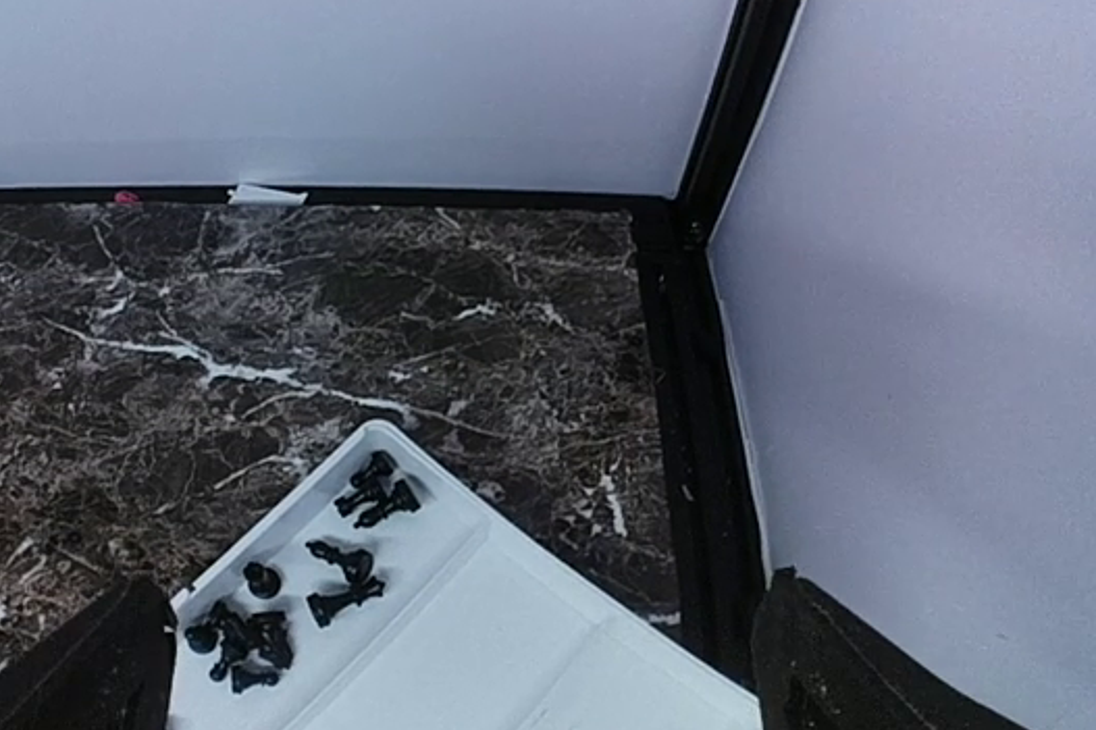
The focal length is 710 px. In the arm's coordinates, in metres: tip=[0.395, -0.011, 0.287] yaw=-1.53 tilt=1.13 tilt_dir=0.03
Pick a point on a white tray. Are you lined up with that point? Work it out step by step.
White tray: at (491, 658)
Spot straight below the gripper: (445, 724)
Gap right in the picture ≈ 0.022 m
Gap up in the picture ≈ 0.035 m
Picture right, in the arm's axes = (cos(yaw), sin(yaw)) = (cos(-1.53), sin(-1.53)) = (0.041, -0.999)
Picture up, in the arm's axes = (-sin(yaw), cos(yaw)) = (0.999, 0.041)
Move = gap right × picture right + gap up × picture up = 0.022 × (0.041, -0.999) + 0.035 × (0.999, 0.041) = (0.036, -0.021) m
New position = tip + move = (0.395, -0.011) + (0.036, -0.021) = (0.431, -0.032) m
Length of the move = √(0.036² + (-0.021)²) = 0.042 m
Lined up (within 0.02 m)? 0.042 ≥ 0.02, so no
